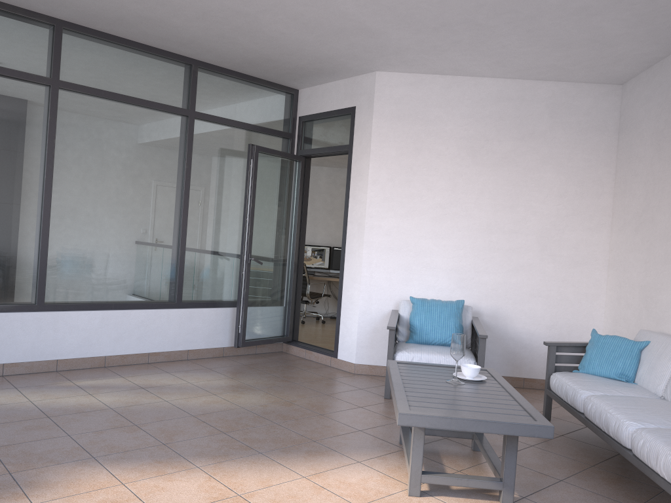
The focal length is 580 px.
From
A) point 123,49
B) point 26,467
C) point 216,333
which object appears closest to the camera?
point 26,467

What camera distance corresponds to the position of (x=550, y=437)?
264 cm

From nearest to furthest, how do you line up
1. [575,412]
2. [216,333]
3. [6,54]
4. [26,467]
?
[26,467] → [575,412] → [6,54] → [216,333]

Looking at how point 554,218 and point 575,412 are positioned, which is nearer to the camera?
point 575,412

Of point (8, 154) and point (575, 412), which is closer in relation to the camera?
point (575, 412)

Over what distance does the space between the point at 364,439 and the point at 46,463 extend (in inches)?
71.8

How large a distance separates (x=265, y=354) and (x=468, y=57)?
11.7ft

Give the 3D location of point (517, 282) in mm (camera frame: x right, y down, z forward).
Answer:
(1721, 293, 5479)

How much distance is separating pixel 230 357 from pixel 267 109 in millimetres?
2629

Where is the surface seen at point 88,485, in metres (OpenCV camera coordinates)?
(-1.17, 1.11, 2.76)

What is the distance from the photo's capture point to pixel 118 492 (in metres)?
2.70

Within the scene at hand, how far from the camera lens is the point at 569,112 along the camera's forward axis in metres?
5.44

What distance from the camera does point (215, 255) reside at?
5.86 meters

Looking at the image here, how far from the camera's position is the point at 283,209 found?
20.2 ft

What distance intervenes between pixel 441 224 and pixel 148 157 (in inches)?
110

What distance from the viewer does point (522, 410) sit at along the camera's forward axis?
290 centimetres

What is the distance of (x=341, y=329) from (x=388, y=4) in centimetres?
303

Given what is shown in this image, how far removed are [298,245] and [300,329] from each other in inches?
112

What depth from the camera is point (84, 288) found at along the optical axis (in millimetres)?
5023

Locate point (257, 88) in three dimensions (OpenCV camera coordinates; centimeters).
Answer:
(-82, -170, 608)

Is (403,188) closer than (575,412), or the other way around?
(575,412)

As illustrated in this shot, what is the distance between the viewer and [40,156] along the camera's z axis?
473 centimetres

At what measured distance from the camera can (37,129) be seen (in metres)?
4.70
